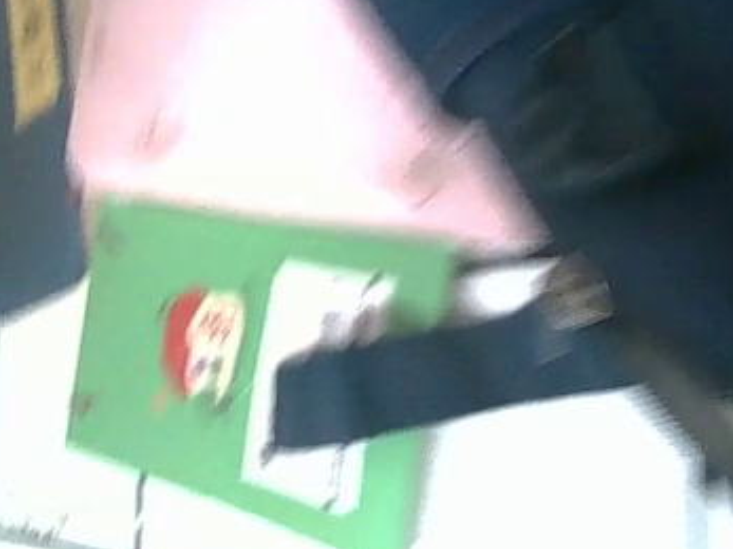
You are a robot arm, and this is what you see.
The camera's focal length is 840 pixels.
Can you tell how far point (531, 501) is from the camera, in mm? Digits only.
209
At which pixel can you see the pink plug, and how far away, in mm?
Pink plug not visible
So how far away from us is point (178, 174) in this picture, in mm? Digits only.
262
Point to a green book.
(237, 370)
